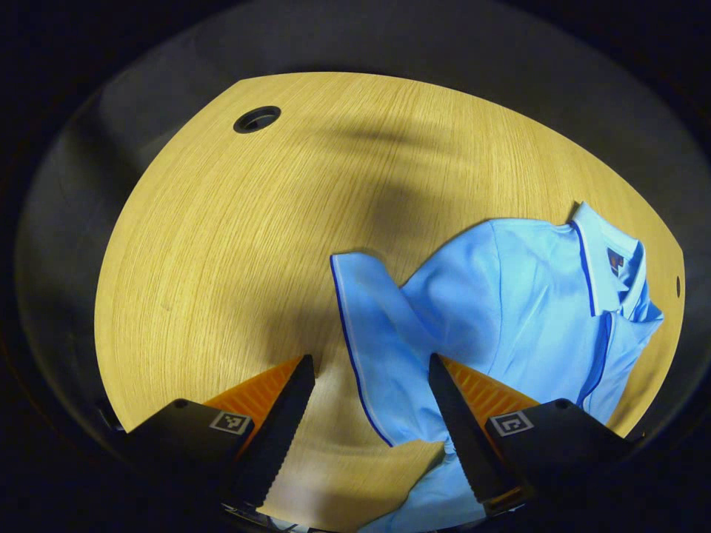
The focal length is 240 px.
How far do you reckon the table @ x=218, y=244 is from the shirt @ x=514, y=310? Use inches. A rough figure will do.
Around 10 in.
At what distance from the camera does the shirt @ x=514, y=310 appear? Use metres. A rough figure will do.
Approximately 0.15 m.
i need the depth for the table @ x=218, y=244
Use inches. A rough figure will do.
Roughly 7 in from the viewpoint.
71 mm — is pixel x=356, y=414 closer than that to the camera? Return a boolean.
False
